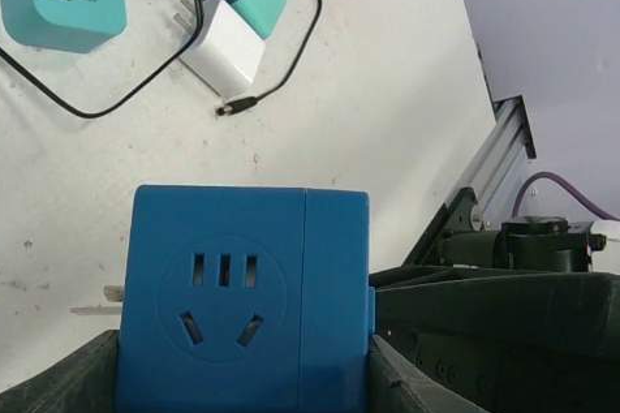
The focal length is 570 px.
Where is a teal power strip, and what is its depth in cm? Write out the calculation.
Position in the image: (64, 12)
Opposite edges: (1, 6), (125, 6)
Size in pixels = 125 - 1 = 124 px
True size ≈ 5.7 cm
Distance from the camera = focal length × true size / size in pixels = 570 × 5.7 / 124 = 26.2 cm
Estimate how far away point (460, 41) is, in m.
0.633
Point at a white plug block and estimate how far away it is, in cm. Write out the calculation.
Position in the image: (222, 57)
Opposite edges: (197, 74), (247, 24)
Size in pixels = √((247 - 197)² + (74 - 24)²) = 71 px
True size ≈ 4.3 cm
Distance from the camera = focal length × true size / size in pixels = 570 × 4.3 / 71 = 34.5 cm
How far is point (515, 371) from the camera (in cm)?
18.3
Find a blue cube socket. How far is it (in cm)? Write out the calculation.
Position in the image: (248, 293)
Opposite edges: (123, 300), (372, 314)
Size in pixels = √((372 - 123)² + (314 - 300)²) = 249 px
True size ≈ 6.0 cm
Distance from the camera = focal length × true size / size in pixels = 570 × 6.0 / 249 = 13.7 cm
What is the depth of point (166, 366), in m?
0.132
